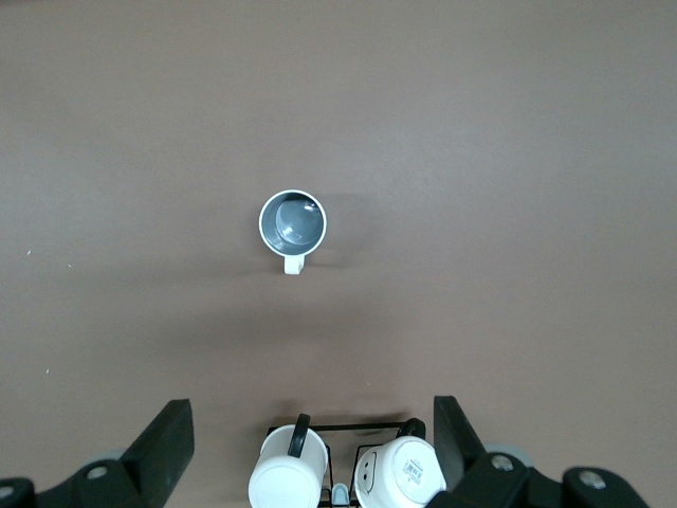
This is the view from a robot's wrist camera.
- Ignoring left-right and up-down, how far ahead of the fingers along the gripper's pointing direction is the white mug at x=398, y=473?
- Looks like 28.1 cm.
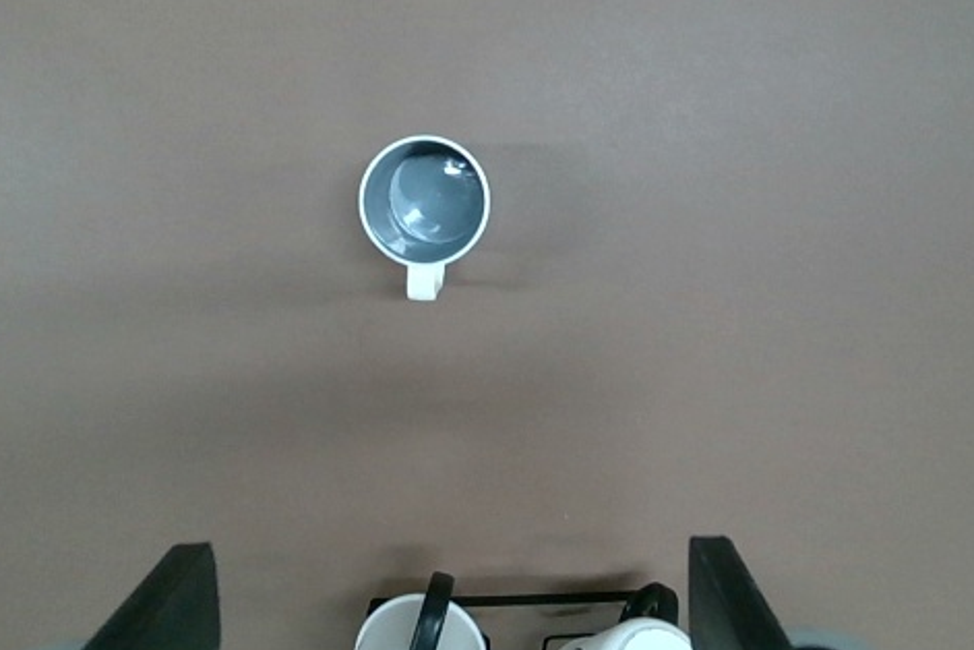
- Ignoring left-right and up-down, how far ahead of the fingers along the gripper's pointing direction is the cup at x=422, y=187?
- Looks like 43.8 cm.
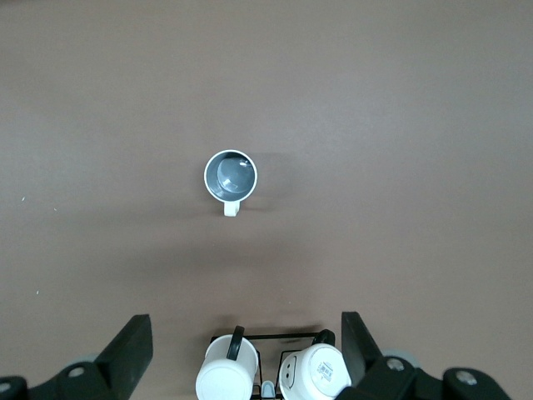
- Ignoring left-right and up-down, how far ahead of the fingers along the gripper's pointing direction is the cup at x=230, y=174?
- Looks like 43.7 cm.
